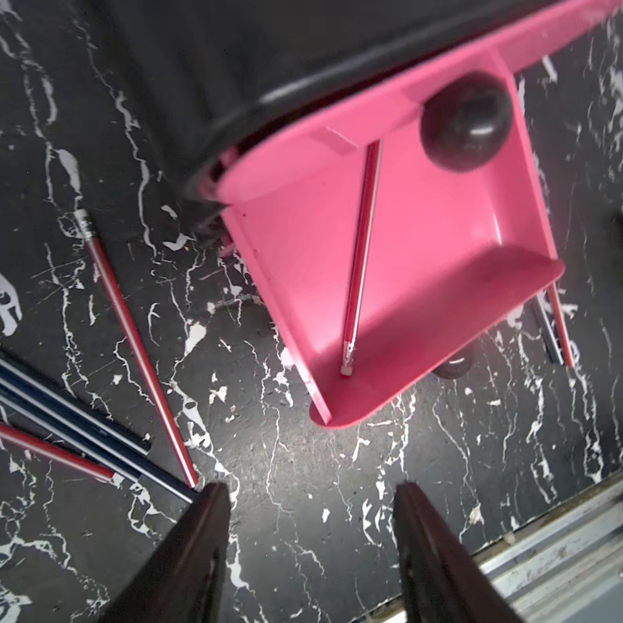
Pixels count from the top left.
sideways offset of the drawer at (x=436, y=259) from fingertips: 3.1 inches right
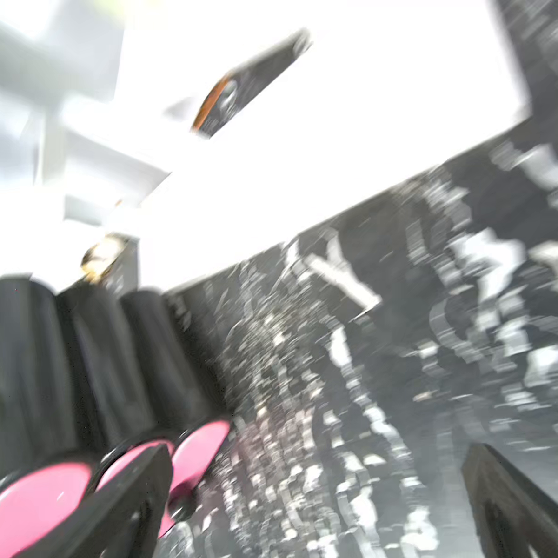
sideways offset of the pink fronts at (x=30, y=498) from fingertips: 7.3 inches left
